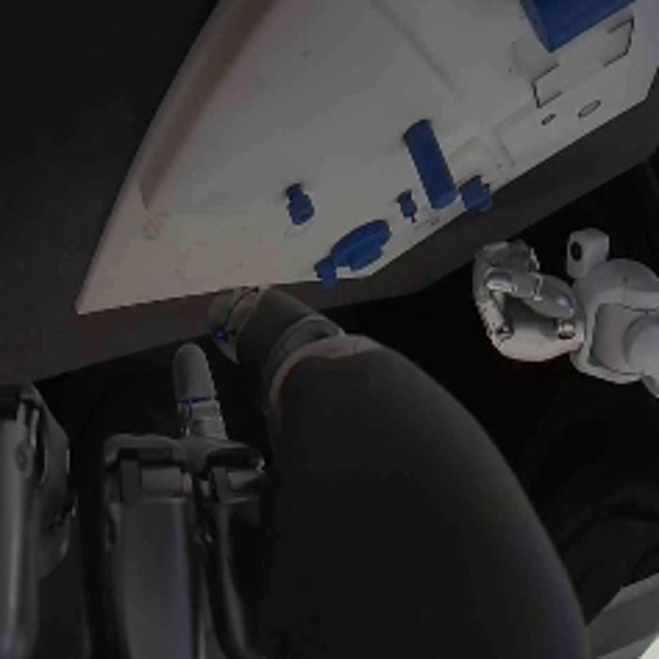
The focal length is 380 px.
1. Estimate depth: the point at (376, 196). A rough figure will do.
about 26 centimeters
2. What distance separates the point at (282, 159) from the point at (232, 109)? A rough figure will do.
about 4 centimeters
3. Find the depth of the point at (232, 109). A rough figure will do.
about 12 centimeters
